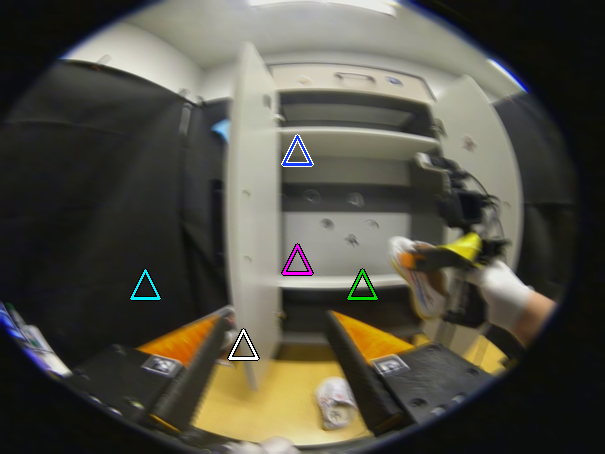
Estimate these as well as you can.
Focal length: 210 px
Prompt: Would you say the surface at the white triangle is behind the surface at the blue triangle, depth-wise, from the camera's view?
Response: no

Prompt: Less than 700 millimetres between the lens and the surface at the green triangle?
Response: yes

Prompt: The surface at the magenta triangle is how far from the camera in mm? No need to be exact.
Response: 694 millimetres

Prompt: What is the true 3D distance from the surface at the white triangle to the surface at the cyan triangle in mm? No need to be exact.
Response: 638 millimetres

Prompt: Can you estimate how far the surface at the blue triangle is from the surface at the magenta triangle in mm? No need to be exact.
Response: 416 millimetres

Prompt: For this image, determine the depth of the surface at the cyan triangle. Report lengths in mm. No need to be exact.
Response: 586 millimetres

